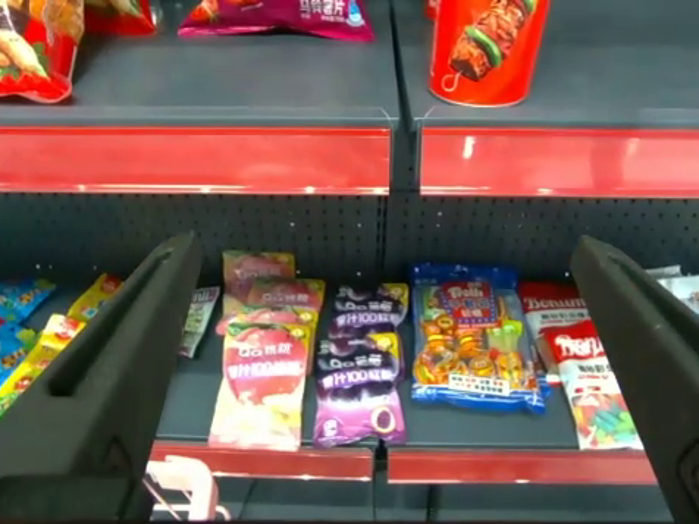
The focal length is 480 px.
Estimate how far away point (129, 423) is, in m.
0.082
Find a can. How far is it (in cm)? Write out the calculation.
Pixel: (489, 30)
Opposite edges: (432, 53), (538, 53)
Apparent size = 538 − 432 = 106 px
Physical size ≈ 6.4 cm
Depth = focal length × physical size ÷ apparent size = 480 × 6.4 ÷ 106 = 29.0 cm
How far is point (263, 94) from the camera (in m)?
0.310
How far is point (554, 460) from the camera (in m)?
0.559
